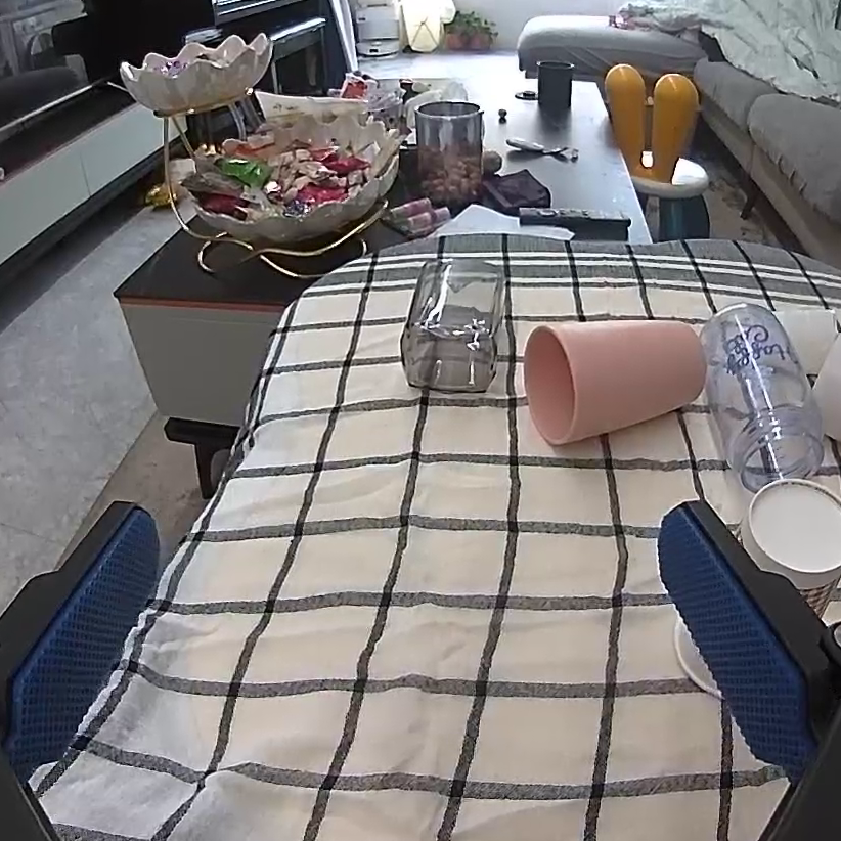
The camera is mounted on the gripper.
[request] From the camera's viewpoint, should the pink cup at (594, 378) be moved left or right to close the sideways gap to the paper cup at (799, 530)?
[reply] right
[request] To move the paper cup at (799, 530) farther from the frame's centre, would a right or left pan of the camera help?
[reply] left
